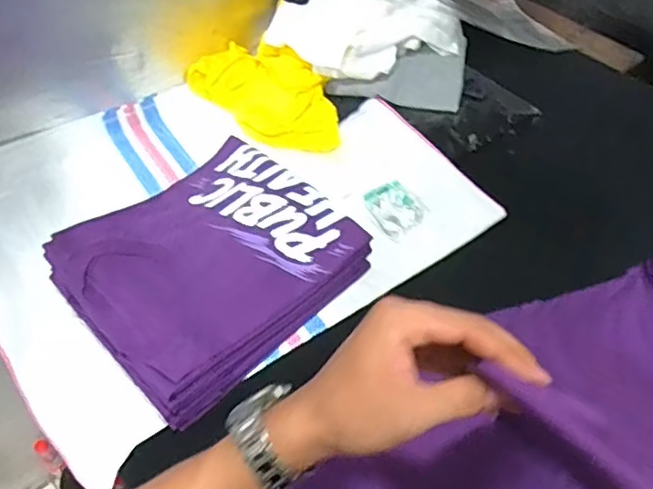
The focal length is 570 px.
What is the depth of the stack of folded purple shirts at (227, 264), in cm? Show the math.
Edge pixels: (110, 354), (313, 186)
True size ≈ 35.3 cm
Size in pixels = √((313 - 110)² + (354 - 186)²) = 264 px
Depth = focal length × true size / size in pixels = 570 × 35.3 / 264 = 76.2 cm
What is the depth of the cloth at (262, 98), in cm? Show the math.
Edge pixels: (215, 53), (334, 149)
True size ≈ 26.4 cm
Size in pixels = √((334 - 215)² + (149 - 53)²) = 153 px
Depth = focal length × true size / size in pixels = 570 × 26.4 / 153 = 98.4 cm
